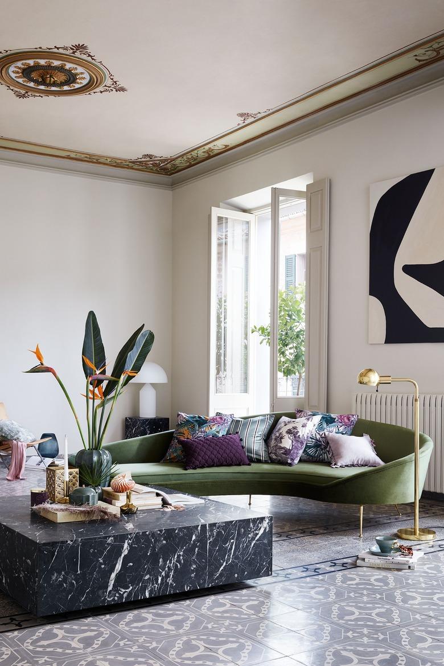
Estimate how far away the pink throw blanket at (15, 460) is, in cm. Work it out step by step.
Edges: (19, 441), (14, 480)
Real size ≈ 29.5 cm
Apparent size = √((19 - 14)² + (480 - 441)²) = 39 px
Focal length ≈ 690 px
Distance = focal length · real size / apparent size = 690 · 29.5 / 39 = 521.9 cm
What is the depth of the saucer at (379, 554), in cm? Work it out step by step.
Edges: (369, 547), (396, 555)
Real size ≈ 15.3 cm
Apparent size = √((396 - 369)² + (555 - 547)²) = 28 px
Distance = focal length · real size / apparent size = 690 · 15.3 / 28 = 377.0 cm
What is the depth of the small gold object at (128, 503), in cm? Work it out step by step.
Edges: (129, 490), (129, 514)
Real size ≈ 11.9 cm
Apparent size = 514 - 490 = 24 px
Distance = focal length · real size / apparent size = 690 · 11.9 / 24 = 342.1 cm
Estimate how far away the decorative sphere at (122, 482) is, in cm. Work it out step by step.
Edges: (110, 482), (134, 482)
Real size ≈ 12.3 cm
Apparent size = 134 - 110 = 24 px
Distance = focal length · real size / apparent size = 690 · 12.3 / 24 = 353.6 cm
